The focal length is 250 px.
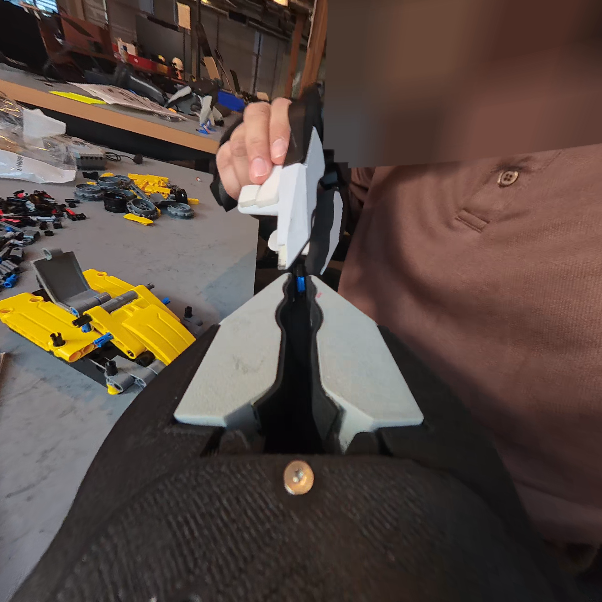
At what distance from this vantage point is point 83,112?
1.876ft

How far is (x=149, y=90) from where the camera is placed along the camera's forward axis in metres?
0.77

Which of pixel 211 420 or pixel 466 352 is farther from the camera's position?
pixel 466 352

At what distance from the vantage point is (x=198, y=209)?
467 millimetres

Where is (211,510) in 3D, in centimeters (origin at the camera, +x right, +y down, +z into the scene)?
(-1.6, 3.8, 4.5)

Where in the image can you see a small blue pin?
(300, 284)

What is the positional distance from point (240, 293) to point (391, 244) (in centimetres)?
17.7

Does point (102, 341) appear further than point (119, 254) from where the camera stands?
No

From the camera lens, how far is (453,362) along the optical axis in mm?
200

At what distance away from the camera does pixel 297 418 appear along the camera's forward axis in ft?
0.64

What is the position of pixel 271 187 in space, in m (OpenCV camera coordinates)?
(-0.020, -0.076, 0.168)

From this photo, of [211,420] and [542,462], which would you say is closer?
[211,420]

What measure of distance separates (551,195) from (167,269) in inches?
13.61

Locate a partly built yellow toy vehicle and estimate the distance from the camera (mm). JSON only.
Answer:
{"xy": [97, 322], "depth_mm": 152}

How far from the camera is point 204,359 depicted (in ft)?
0.27

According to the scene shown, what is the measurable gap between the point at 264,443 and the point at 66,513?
104mm

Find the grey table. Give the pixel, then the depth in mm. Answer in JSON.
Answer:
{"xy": [163, 254], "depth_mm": 322}

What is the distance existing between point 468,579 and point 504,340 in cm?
18.0

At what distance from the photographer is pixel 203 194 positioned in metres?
0.54

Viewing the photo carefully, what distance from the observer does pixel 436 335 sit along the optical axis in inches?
8.44
